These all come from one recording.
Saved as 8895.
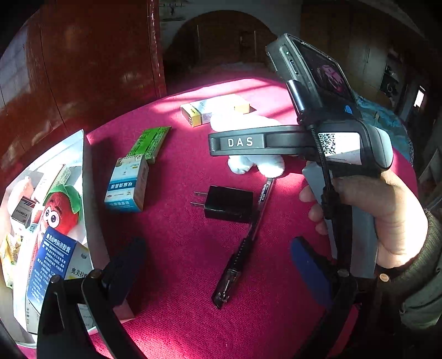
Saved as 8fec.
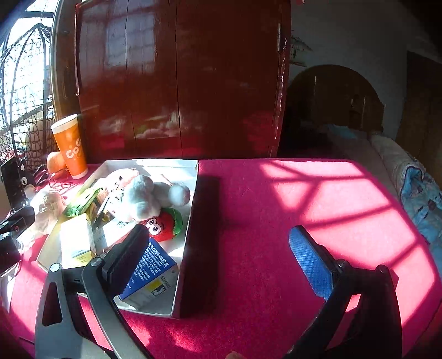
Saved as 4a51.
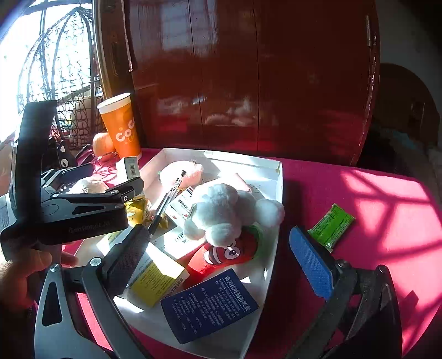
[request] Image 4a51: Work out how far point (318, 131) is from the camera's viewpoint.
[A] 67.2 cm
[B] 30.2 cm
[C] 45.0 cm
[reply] [B] 30.2 cm
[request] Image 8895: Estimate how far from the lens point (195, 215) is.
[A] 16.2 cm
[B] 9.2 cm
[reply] [A] 16.2 cm
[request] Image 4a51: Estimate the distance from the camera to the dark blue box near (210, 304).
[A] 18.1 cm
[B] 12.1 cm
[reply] [B] 12.1 cm
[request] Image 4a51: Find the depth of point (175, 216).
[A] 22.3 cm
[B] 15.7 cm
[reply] [A] 22.3 cm
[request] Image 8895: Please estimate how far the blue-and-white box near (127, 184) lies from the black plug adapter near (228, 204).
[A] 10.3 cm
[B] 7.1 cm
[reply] [A] 10.3 cm
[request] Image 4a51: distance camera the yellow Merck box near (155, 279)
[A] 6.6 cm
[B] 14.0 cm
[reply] [B] 14.0 cm
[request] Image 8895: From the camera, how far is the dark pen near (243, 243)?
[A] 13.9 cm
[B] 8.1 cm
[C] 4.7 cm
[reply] [A] 13.9 cm
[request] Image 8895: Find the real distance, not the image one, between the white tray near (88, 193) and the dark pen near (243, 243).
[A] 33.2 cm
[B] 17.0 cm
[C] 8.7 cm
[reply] [B] 17.0 cm
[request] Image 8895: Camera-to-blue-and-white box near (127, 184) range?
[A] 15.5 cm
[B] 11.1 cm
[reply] [A] 15.5 cm
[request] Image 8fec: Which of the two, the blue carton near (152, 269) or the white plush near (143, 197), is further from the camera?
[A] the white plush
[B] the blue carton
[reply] [A] the white plush
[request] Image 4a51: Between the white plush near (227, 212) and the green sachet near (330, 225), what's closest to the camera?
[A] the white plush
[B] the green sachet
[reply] [A] the white plush
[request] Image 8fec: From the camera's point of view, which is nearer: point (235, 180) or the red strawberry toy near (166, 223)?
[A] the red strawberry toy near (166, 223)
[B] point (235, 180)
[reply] [A] the red strawberry toy near (166, 223)
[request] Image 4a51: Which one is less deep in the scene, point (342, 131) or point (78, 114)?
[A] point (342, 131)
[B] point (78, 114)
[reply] [A] point (342, 131)
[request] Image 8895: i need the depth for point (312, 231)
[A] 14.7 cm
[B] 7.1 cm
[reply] [A] 14.7 cm
